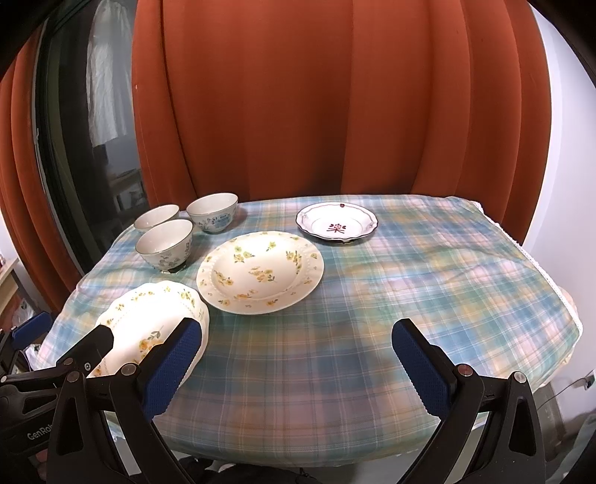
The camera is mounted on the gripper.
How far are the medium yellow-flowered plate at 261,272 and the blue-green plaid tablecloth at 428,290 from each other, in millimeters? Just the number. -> 285
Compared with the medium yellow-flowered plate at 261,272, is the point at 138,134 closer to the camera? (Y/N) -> N.
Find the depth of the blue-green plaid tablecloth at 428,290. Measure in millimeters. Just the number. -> 333
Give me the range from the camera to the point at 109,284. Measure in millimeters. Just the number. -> 372
